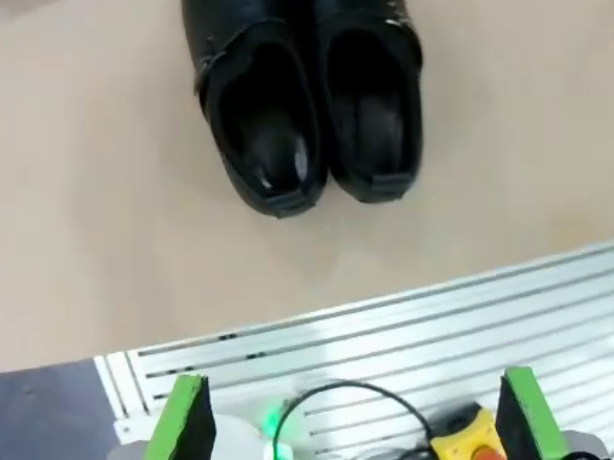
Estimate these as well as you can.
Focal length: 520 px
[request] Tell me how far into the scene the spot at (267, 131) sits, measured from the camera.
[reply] That's 13.6 inches.
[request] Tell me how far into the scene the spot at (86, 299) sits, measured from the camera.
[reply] That's 17.4 inches.
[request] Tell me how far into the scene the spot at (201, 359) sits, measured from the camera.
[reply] That's 23.6 inches.
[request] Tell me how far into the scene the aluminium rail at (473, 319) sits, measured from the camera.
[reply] That's 23.6 inches.
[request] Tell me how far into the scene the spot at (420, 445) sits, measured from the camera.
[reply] That's 24.4 inches.
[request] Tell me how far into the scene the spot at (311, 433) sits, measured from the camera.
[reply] That's 24.3 inches.
